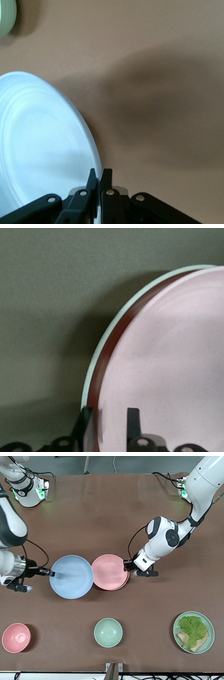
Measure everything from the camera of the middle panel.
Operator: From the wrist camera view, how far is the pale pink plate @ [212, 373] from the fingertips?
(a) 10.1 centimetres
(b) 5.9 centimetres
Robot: a
